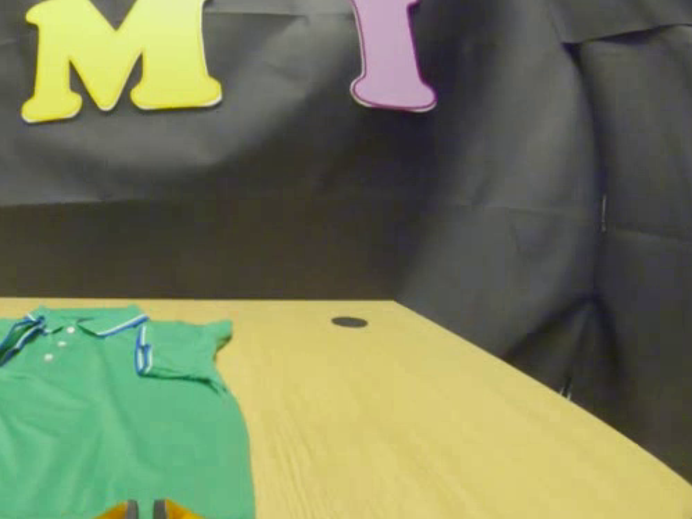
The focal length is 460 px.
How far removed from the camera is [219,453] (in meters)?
0.28

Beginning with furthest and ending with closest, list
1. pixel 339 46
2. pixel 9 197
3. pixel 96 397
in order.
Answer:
pixel 339 46
pixel 9 197
pixel 96 397

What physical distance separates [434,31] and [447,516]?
0.84 m

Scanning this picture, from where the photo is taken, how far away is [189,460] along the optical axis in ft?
0.87

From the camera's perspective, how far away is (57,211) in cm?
60.3

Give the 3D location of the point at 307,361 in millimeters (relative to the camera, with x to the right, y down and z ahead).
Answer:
(-40, 128, 489)

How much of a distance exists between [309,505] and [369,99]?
67.0 cm

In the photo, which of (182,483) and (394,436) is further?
(394,436)

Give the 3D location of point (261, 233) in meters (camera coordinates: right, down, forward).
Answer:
(-0.137, -0.048, 0.720)

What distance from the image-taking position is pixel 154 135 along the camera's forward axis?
639mm

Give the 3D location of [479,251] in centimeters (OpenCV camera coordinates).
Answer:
(24.9, -2.1, 79.1)

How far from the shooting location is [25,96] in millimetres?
578

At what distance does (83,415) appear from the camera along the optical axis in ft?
0.95

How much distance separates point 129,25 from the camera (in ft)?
2.04

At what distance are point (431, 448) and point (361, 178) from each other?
20.55 inches

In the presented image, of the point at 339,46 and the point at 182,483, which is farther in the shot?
the point at 339,46

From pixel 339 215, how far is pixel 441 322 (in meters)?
0.28

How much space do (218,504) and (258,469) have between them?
51 millimetres

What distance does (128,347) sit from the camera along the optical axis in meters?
0.45

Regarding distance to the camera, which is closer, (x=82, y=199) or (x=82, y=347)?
(x=82, y=347)

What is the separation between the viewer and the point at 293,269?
756 millimetres

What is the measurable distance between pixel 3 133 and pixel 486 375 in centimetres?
84.2

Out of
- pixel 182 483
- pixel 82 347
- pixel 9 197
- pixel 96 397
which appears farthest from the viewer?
pixel 9 197
